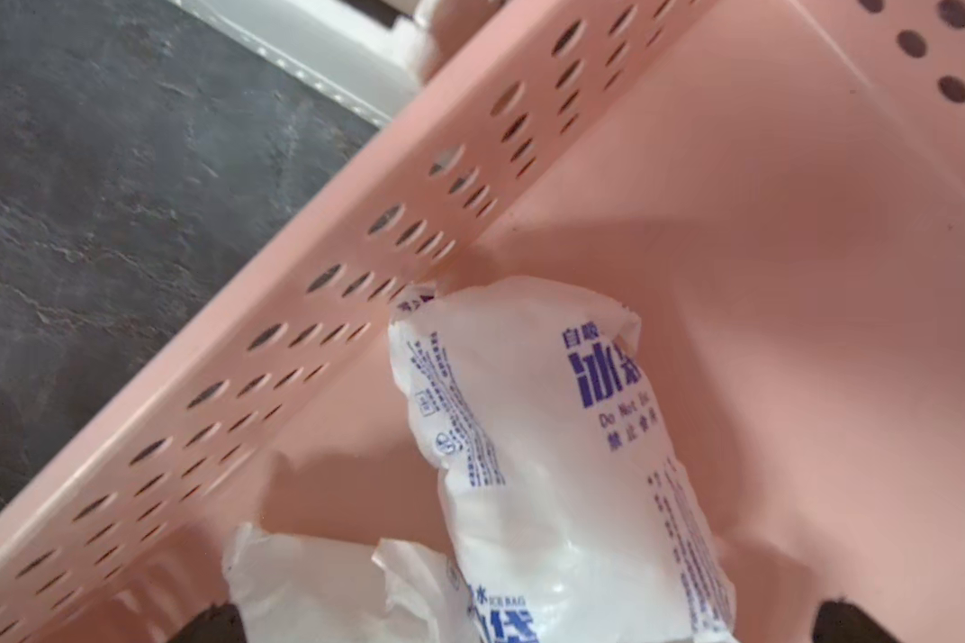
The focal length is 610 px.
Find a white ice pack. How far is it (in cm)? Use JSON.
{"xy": [580, 532], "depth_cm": 13.0}
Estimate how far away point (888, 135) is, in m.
0.170
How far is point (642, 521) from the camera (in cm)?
13.1
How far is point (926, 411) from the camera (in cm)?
17.1
